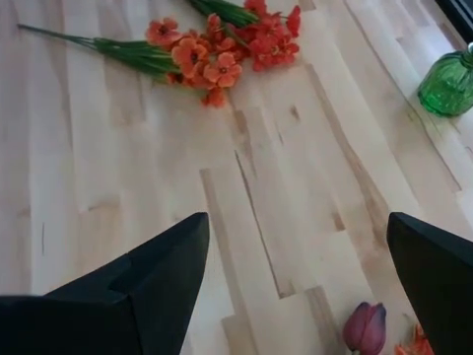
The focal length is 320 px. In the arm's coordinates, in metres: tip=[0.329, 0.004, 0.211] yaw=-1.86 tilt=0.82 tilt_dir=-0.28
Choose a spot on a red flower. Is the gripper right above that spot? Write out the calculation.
Red flower: pixel (294, 16)
Spot straight below the gripper: (287, 294)
Gap right in the image ≈ 0.010 m
Gap up in the image ≈ 0.340 m
Image right, in the arm's axes = (cos(yaw), sin(yaw)) = (cos(-1.86), sin(-1.86)) = (-0.285, -0.958)
Image up, in the arm's axes = (-sin(yaw), cos(yaw)) = (0.958, -0.285)
Move = gap right × image right + gap up × image up = 0.010 × (-0.285, -0.958) + 0.340 × (0.958, -0.285) = (0.323, -0.106) m
New position = tip + move = (0.329, 0.004) + (0.323, -0.106) = (0.652, -0.102) m
Length of the move = √(0.323² + (-0.106)²) = 0.340 m
Lined up (within 0.02 m)? 0.340 ≥ 0.02, so no
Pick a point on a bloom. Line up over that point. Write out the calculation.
Bloom: pixel (364, 326)
Spot straight below the gripper: (287, 294)
Gap right in the image ≈ 0.065 m
Gap up in the image ≈ -0.029 m
Image right, in the arm's axes = (cos(yaw), sin(yaw)) = (cos(-1.86), sin(-1.86)) = (-0.285, -0.958)
Image up, in the arm's axes = (-sin(yaw), cos(yaw)) = (0.958, -0.285)
Move = gap right × image right + gap up × image up = 0.065 × (-0.285, -0.958) + (-0.029) × (0.958, -0.285) = (-0.046, -0.054) m
New position = tip + move = (0.329, 0.004) + (-0.046, -0.054) = (0.283, -0.050) m
Length of the move = √((-0.046)² + (-0.054)²) = 0.071 m
Lined up before the move (within 0.02 m)? 0.071 ≥ 0.02, so no
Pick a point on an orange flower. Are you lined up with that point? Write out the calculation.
Orange flower: pixel (222, 73)
Spot straight below the gripper: (287, 294)
Gap right in the image ≈ -0.072 m
Gap up in the image ≈ 0.226 m
Image right, in the arm's axes = (cos(yaw), sin(yaw)) = (cos(-1.86), sin(-1.86)) = (-0.285, -0.958)
Image up, in the arm's axes = (-sin(yaw), cos(yaw)) = (0.958, -0.285)
Move = gap right × image right + gap up × image up = -0.072 × (-0.285, -0.958) + 0.226 × (0.958, -0.285) = (0.237, 0.005) m
New position = tip + move = (0.329, 0.004) + (0.237, 0.005) = (0.566, 0.009) m
Length of the move = √(0.237² + 0.005²) = 0.237 m
Lined up (within 0.02 m)? 0.237 ≥ 0.02, so no
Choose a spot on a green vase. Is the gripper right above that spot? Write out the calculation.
Green vase: pixel (456, 83)
Spot straight below the gripper: (287, 294)
Gap right in the image ≈ 0.191 m
Gap up in the image ≈ 0.218 m
Image right, in the arm's axes = (cos(yaw), sin(yaw)) = (cos(-1.86), sin(-1.86)) = (-0.285, -0.958)
Image up, in the arm's axes = (-sin(yaw), cos(yaw)) = (0.958, -0.285)
Move = gap right × image right + gap up × image up = 0.191 × (-0.285, -0.958) + 0.218 × (0.958, -0.285) = (0.154, -0.245) m
New position = tip + move = (0.329, 0.004) + (0.154, -0.245) = (0.483, -0.241) m
Length of the move = √(0.154² + (-0.245)²) = 0.289 m
Lined up (within 0.02 m)? 0.289 ≥ 0.02, so no
